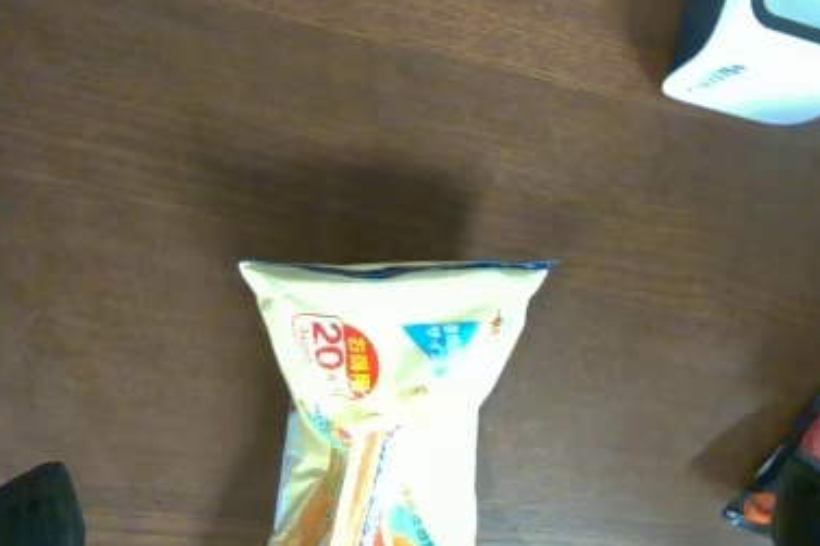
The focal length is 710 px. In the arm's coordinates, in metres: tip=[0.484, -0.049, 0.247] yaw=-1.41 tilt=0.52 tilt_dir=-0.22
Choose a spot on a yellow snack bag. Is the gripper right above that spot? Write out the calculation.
Yellow snack bag: at (394, 333)
Going straight down, the gripper lands at: (332, 346)
Gap right in the image ≈ 0.025 m
Gap up in the image ≈ 0.005 m
Image right, in the arm's axes = (cos(yaw), sin(yaw)) = (cos(-1.41), sin(-1.41)) = (0.160, -0.987)
Image up, in the arm's axes = (-sin(yaw), cos(yaw)) = (0.987, 0.160)
Move = gap right × image right + gap up × image up = 0.025 × (0.160, -0.987) + 0.005 × (0.987, 0.160) = (0.009, -0.024) m
Target = tip + move = (0.484, -0.049) + (0.009, -0.024) = (0.493, -0.073) m
Length of the move = √(0.009² + (-0.024)²) = 0.026 m
Lined up (within 0.02 m)? 0.026 ≥ 0.02, so no
